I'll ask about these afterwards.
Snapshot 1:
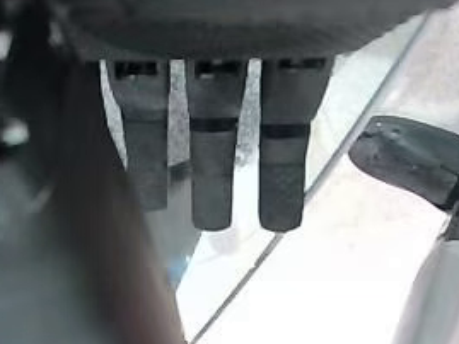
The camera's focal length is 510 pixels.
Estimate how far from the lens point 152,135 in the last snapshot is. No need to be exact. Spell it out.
one hundred forty-five millimetres

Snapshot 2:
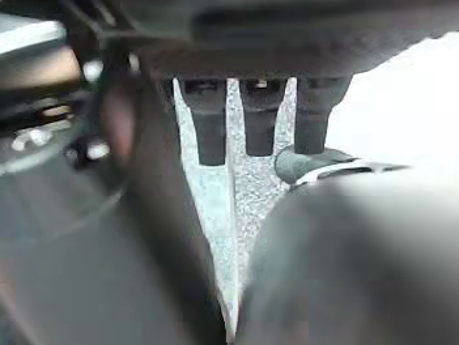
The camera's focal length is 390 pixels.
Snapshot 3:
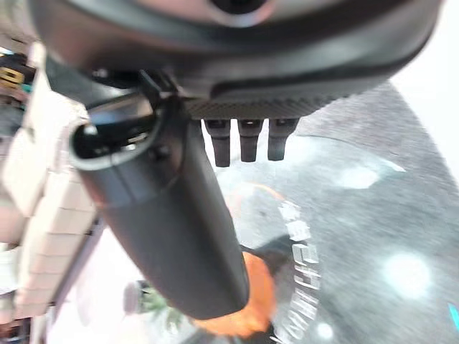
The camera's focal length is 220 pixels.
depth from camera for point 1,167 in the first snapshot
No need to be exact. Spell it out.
forty-six millimetres

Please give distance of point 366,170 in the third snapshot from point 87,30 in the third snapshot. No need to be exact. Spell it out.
two hundred fifty-four millimetres

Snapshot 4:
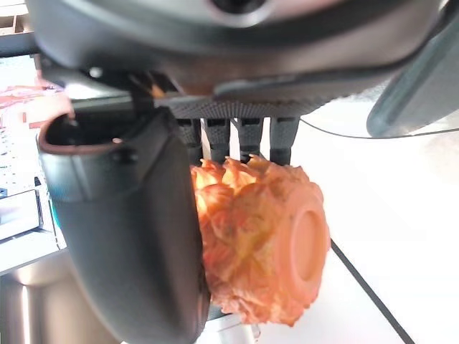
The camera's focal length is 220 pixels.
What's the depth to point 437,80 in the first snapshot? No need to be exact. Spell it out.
five hundred seventy-eight millimetres

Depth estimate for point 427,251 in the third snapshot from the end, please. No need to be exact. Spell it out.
seventy-one millimetres

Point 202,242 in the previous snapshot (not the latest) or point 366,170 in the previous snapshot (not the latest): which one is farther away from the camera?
point 366,170 in the previous snapshot (not the latest)

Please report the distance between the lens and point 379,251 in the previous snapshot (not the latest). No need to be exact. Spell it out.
one hundred ninety-five millimetres

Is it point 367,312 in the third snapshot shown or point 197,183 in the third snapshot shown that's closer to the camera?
point 197,183 in the third snapshot shown

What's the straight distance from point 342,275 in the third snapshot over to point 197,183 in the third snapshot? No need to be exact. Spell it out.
two hundred sixteen millimetres

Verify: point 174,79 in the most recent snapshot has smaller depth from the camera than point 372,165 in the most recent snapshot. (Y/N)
Y

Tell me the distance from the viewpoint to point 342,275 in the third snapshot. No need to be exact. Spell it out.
two hundred fourteen millimetres

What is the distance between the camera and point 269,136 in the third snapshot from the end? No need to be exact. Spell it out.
one hundred sixty-two millimetres

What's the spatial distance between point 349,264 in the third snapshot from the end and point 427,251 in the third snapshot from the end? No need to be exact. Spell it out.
fourteen millimetres

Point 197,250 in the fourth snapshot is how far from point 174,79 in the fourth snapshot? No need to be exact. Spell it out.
fifty-five millimetres

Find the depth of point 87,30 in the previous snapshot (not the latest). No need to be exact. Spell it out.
forty millimetres

